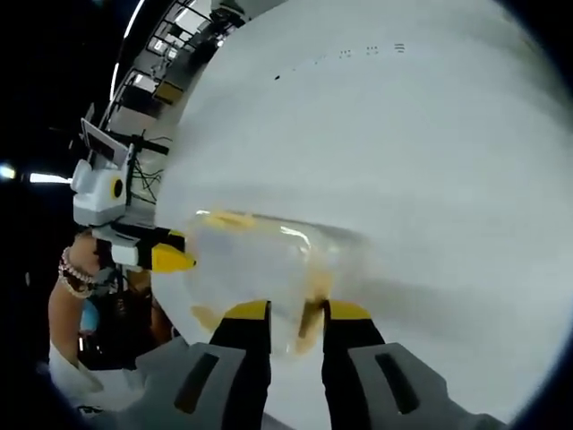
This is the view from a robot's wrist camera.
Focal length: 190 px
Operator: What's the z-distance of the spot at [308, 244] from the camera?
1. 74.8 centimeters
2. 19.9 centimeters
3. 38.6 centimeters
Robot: 2. 19.9 centimeters
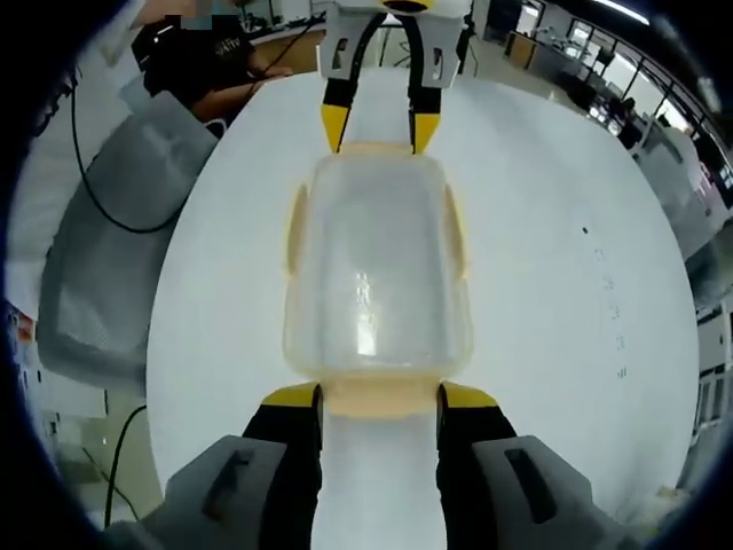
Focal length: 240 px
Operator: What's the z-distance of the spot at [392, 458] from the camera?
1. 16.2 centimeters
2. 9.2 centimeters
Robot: 1. 16.2 centimeters
